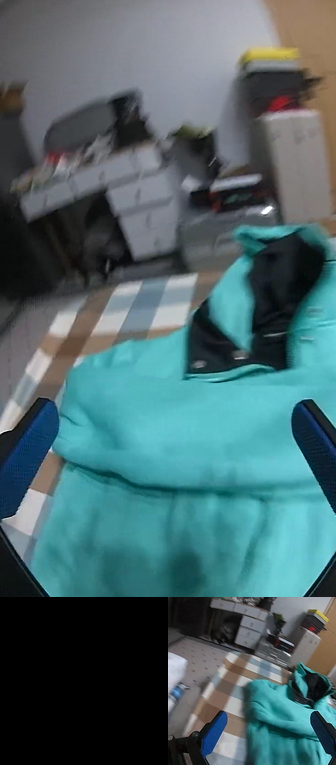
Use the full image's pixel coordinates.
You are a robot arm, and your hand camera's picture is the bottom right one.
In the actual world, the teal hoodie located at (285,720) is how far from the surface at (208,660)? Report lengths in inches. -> 42.7 inches
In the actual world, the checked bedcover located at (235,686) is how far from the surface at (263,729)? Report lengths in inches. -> 7.0 inches
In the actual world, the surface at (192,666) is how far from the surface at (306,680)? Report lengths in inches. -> 40.8 inches
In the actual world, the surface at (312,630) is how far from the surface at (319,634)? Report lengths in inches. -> 18.6 inches
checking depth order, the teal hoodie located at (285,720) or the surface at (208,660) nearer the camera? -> the teal hoodie located at (285,720)
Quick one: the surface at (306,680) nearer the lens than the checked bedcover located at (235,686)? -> no
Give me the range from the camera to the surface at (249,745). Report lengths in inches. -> 8.5 inches
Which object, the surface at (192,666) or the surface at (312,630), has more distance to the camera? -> the surface at (312,630)
